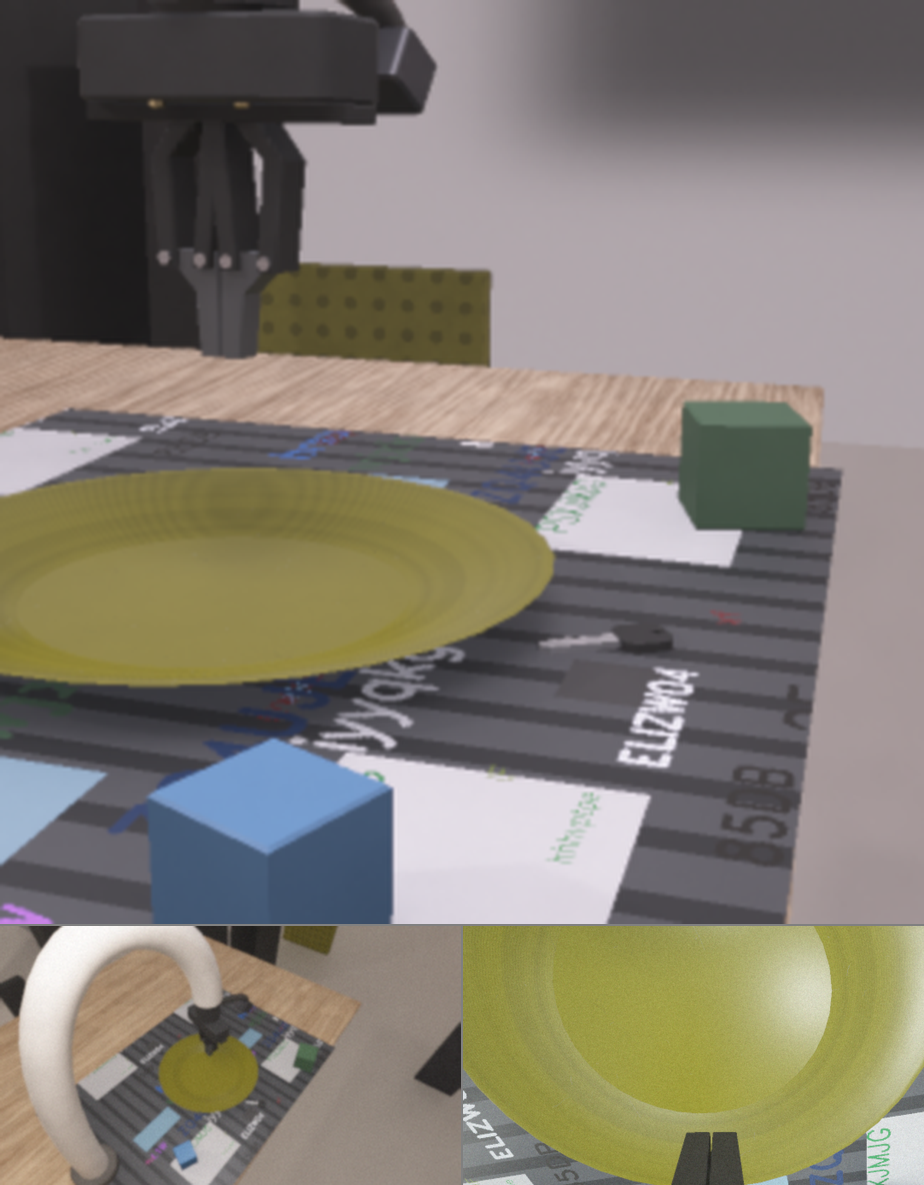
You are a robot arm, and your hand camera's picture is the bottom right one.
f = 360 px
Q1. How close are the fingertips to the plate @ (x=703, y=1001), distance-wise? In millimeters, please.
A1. 91 millimeters

